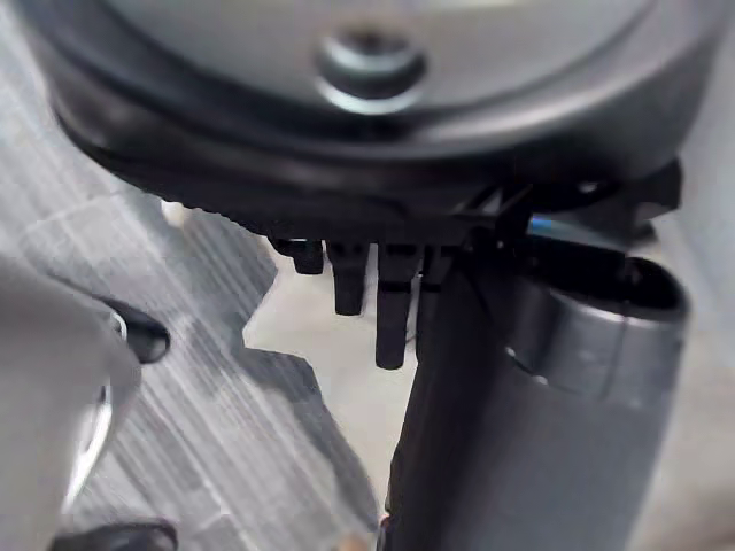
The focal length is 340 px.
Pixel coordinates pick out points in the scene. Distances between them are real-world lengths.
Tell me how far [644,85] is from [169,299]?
602 mm

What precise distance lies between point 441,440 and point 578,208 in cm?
4.9

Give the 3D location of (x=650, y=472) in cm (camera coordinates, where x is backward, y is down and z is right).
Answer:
(-4.5, 2.3, 3.5)

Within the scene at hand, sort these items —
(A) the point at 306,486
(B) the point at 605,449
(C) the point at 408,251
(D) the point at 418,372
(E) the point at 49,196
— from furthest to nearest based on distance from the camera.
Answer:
(A) the point at 306,486 > (E) the point at 49,196 > (C) the point at 408,251 > (D) the point at 418,372 > (B) the point at 605,449

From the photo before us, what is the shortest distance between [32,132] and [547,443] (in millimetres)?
711

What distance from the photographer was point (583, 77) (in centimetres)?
5.0

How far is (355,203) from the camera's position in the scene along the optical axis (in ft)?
0.222

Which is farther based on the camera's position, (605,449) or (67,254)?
(67,254)

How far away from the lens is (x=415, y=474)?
0.220 ft

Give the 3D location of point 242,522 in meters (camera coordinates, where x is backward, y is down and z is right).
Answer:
(-0.564, 0.371, -0.227)

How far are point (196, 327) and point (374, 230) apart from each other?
0.546m

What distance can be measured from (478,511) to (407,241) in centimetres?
5.8

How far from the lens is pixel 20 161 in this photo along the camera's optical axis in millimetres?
466

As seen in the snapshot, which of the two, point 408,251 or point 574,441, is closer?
point 574,441

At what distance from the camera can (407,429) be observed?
2.88 inches

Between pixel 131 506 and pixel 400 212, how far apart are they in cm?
66.7

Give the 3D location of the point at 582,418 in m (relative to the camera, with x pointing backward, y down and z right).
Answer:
(-0.047, 0.017, 0.028)

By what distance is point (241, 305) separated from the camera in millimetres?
565

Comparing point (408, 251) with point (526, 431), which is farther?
point (408, 251)

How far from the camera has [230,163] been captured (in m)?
0.060

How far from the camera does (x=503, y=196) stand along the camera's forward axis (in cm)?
6.4

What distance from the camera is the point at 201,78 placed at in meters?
0.051

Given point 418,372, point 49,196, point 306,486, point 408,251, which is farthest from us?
point 306,486
